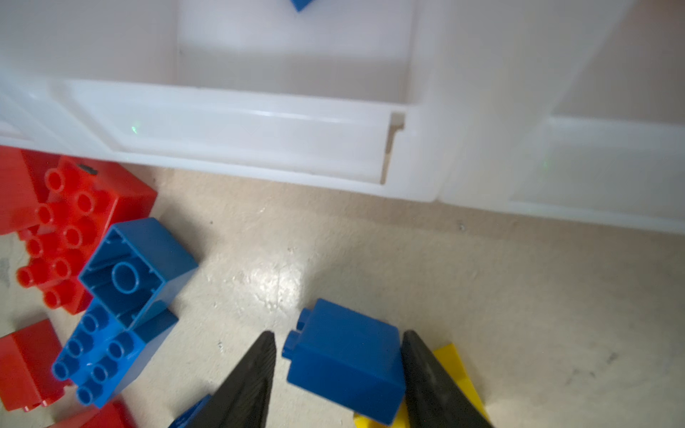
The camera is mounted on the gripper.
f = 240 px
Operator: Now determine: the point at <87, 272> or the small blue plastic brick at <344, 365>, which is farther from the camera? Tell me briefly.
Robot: The farther one is the point at <87, 272>.
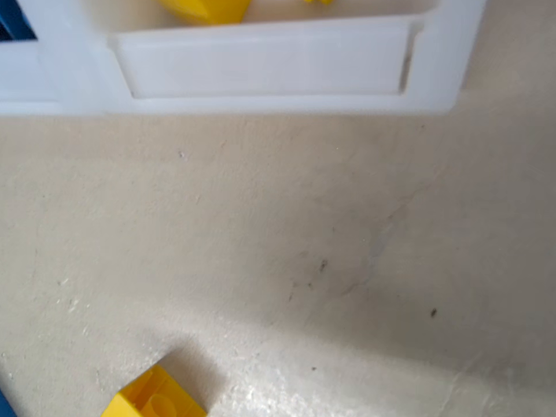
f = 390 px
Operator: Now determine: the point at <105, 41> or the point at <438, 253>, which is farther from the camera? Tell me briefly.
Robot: The farther one is the point at <438, 253>.
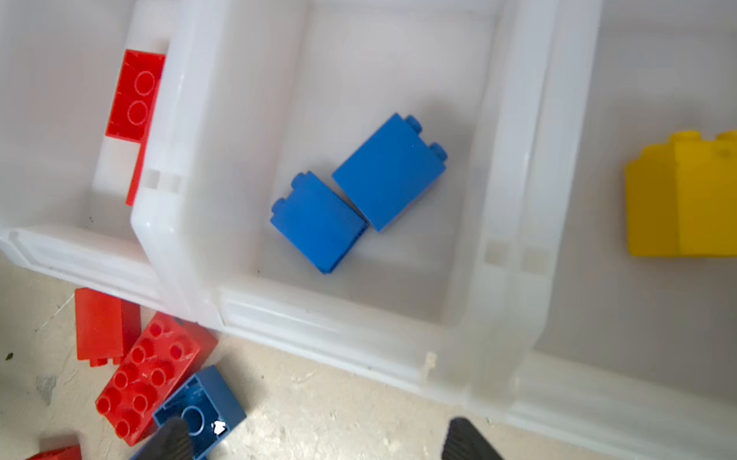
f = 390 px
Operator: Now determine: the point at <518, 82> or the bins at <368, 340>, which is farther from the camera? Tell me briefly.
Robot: The farther one is the bins at <368, 340>.
